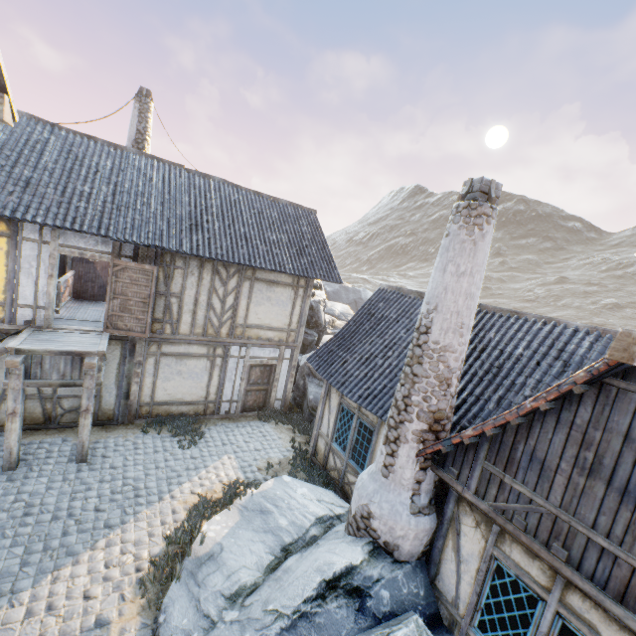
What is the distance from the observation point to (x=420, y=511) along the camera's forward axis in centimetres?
561

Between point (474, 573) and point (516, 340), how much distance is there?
4437mm

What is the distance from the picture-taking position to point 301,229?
13578mm

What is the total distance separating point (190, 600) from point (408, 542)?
3772mm

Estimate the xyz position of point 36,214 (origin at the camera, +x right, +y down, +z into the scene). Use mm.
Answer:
(-7001, -2581, 7902)

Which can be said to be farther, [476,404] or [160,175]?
[160,175]

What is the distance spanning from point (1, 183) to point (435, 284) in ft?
34.9

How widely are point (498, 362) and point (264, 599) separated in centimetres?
610

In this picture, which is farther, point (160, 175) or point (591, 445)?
point (160, 175)

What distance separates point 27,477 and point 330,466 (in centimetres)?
757

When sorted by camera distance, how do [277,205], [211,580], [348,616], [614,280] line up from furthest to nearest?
[614,280]
[277,205]
[211,580]
[348,616]

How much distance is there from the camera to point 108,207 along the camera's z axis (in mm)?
9164

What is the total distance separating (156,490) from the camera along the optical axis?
7.91m

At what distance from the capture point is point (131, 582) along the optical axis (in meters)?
5.70

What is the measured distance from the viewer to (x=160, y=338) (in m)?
10.3

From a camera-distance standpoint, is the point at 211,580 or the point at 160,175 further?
the point at 160,175

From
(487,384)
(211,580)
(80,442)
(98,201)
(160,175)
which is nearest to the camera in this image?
(211,580)

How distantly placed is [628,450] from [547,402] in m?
0.85

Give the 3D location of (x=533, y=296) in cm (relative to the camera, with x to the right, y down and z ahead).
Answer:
(3837, -381, 5672)

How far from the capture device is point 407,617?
15.8 ft

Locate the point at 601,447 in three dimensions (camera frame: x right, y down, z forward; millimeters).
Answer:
(3367, 1539, 3773)

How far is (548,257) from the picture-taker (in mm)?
77000

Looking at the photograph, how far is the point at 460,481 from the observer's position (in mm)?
5219
